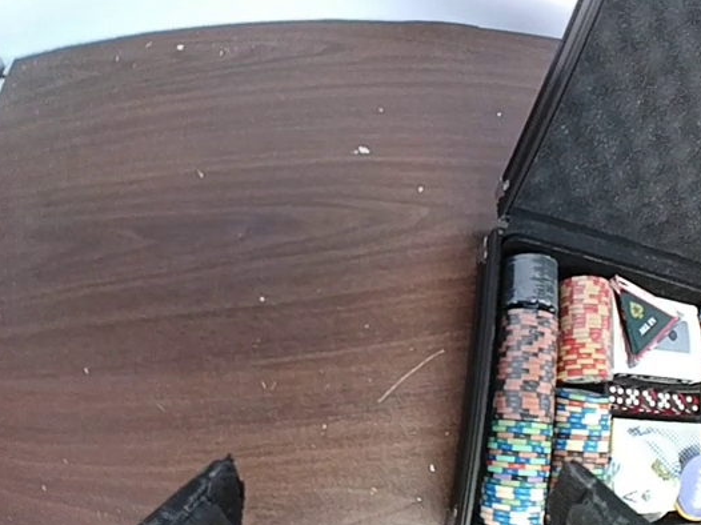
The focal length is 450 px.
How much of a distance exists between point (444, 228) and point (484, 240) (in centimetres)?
3.3

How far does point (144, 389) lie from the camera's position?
258mm

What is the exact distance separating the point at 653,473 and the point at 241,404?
0.275 m

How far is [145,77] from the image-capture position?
360 mm

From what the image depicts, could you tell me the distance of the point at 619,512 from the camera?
0.062 metres

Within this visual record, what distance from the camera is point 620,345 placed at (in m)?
0.271

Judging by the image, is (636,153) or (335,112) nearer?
(636,153)

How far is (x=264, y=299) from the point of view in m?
0.290

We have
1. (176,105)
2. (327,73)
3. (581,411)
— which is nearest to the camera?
(581,411)

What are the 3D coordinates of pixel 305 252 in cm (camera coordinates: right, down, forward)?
(-3.1, -0.7, 30.7)

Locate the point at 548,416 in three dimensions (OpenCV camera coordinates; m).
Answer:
(0.113, 0.090, 0.231)

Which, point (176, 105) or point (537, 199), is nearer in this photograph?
point (537, 199)

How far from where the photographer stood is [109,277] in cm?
28.4

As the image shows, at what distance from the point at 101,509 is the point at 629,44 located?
422 millimetres

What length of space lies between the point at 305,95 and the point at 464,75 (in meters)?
0.156

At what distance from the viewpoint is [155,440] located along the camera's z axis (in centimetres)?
24.6

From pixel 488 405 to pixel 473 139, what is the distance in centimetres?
22.4

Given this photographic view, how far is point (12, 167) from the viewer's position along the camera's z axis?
31.2 centimetres

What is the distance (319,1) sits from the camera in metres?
0.396

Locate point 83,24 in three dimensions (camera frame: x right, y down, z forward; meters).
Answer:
(-0.278, -0.238, 0.360)

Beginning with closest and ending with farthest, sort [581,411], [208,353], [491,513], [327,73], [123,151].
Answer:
1. [491,513]
2. [581,411]
3. [208,353]
4. [123,151]
5. [327,73]

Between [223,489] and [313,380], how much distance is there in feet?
0.611
